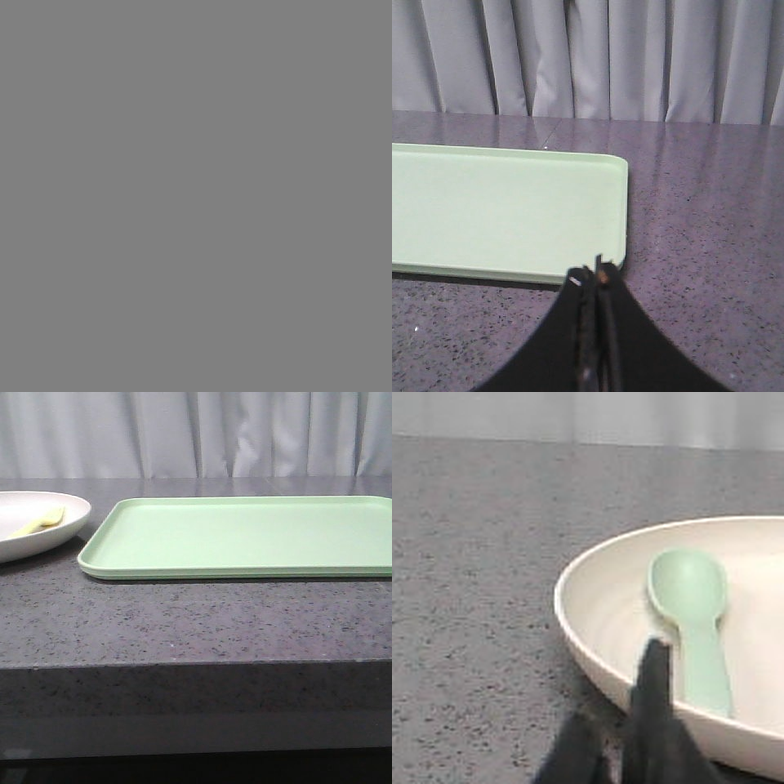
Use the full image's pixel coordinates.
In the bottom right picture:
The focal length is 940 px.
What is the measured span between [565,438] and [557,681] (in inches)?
16.62

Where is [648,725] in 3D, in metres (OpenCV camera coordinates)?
(0.007, 0.016, 0.110)

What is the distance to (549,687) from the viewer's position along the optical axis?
35.5cm

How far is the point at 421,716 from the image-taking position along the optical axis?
33.3 cm

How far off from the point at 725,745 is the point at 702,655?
3.06 inches

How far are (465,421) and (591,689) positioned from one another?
443mm

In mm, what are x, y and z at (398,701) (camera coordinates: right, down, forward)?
(-68, 41, 343)

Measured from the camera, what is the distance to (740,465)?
2.275 ft

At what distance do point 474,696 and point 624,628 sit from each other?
7.4 centimetres

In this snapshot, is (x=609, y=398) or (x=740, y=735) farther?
(x=609, y=398)

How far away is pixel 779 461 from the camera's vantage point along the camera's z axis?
71.0cm

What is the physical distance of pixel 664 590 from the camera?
0.40 metres

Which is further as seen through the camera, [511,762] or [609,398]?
[609,398]

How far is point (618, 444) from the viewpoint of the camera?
0.75m

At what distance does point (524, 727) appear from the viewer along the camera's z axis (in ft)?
1.07

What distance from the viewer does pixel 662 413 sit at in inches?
29.23
